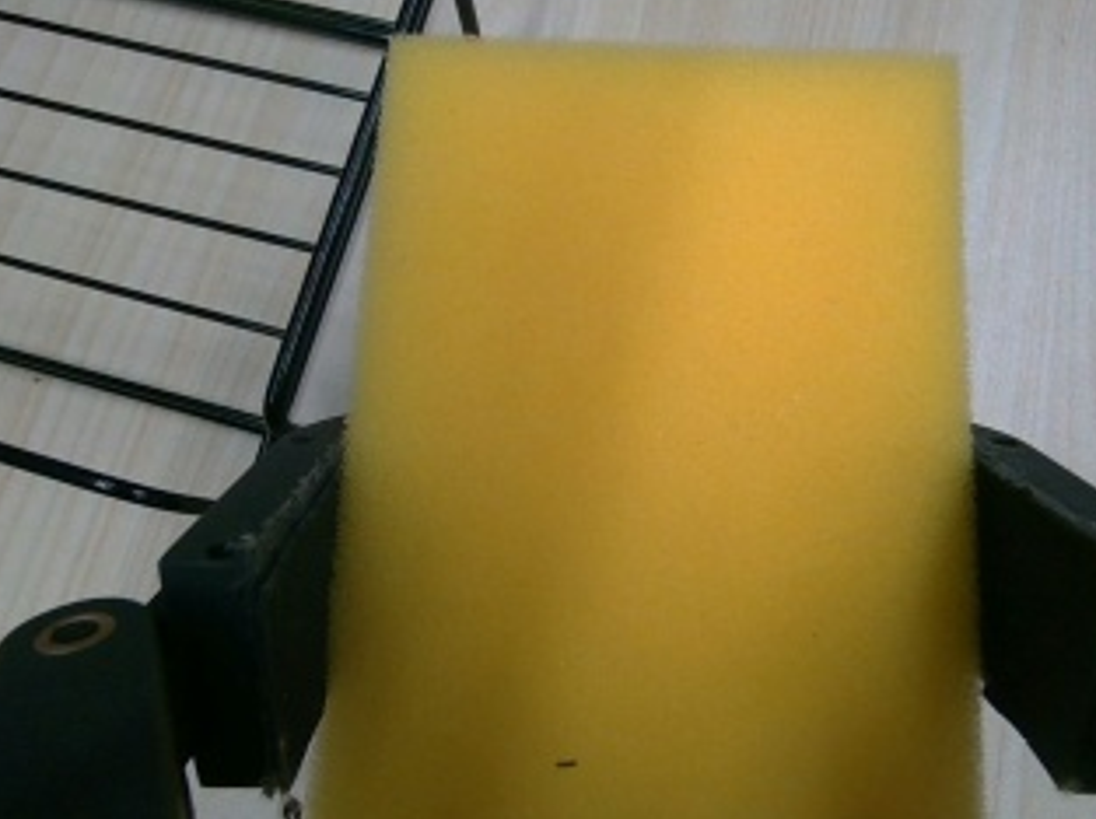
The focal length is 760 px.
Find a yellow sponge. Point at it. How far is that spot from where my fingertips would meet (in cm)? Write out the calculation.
Where the fingertips would meet: at (639, 463), depth ≈ 11.4 cm
Yellow sponge: at (653, 617), depth ≈ 7.8 cm
Forward = object depth - fingertip depth = 7.8 - 11.4 = -3.6 cm
Right of the fingertips ≈ -0.2 cm
Down from the fingertips ≈ 1.4 cm
Straight-line distance = √(forward² + right² + down²) = √((-3.6)² + (-0.2)² + 1.4²) = 3.9 cm
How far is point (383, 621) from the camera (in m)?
0.08
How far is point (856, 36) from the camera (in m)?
0.19
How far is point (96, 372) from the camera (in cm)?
18.5
